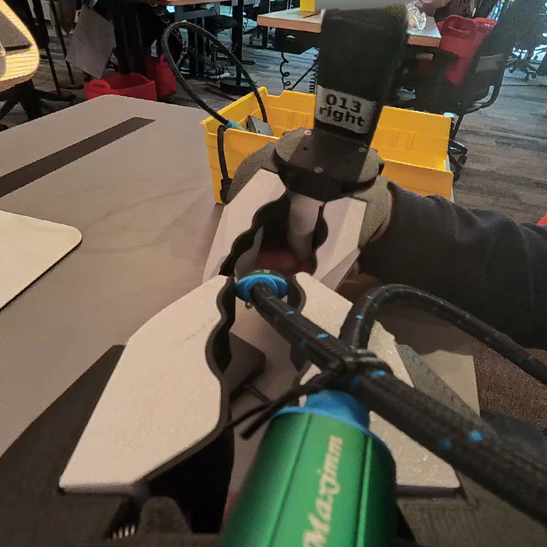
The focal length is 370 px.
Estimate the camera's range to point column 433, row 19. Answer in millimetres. 2335 millimetres
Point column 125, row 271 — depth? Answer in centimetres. 37.8 centimetres
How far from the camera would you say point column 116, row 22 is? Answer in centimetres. 290.6 centimetres
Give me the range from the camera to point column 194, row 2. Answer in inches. 120.6 inches
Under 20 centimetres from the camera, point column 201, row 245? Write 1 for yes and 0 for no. 0
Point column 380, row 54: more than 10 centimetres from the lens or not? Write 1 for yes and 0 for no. 1
